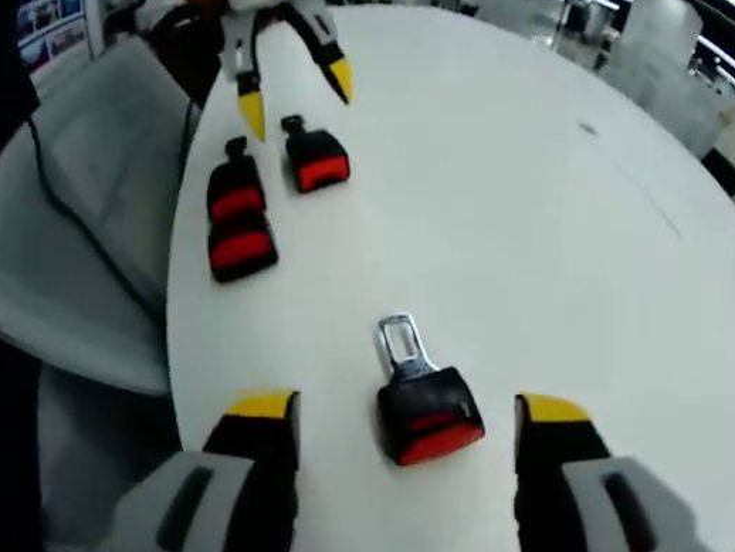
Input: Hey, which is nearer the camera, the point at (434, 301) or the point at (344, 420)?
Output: point at (344, 420)
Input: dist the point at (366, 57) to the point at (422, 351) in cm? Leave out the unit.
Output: 59.1
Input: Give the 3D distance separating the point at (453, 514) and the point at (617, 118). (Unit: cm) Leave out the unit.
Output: 80.8
